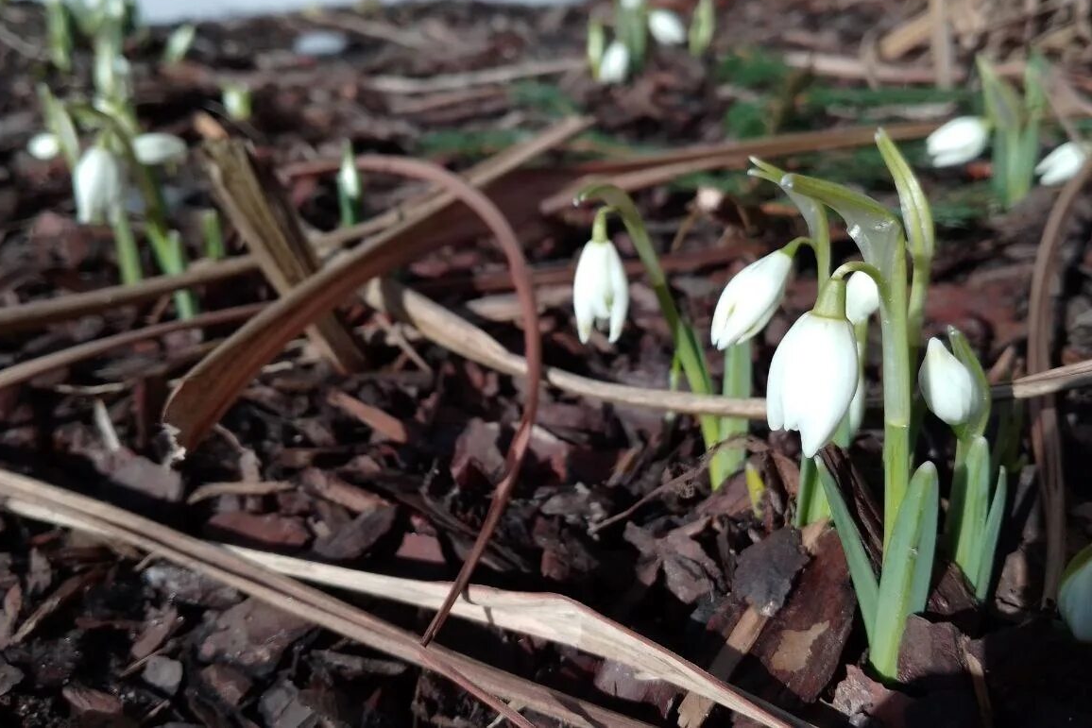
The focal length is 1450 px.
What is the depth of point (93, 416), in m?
0.305
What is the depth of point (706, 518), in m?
0.258
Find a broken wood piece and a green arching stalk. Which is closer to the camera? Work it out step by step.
Broken wood piece: pixel (276, 242), depth ≈ 30.2 cm
Green arching stalk: pixel (893, 320), depth ≈ 20.1 cm
Comparison: 20.1 < 30.2
Answer: green arching stalk
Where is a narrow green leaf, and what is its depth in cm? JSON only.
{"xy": [906, 568], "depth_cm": 21.1}
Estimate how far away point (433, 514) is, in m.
0.268
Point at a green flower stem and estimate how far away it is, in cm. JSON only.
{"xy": [663, 295], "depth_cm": 25.6}
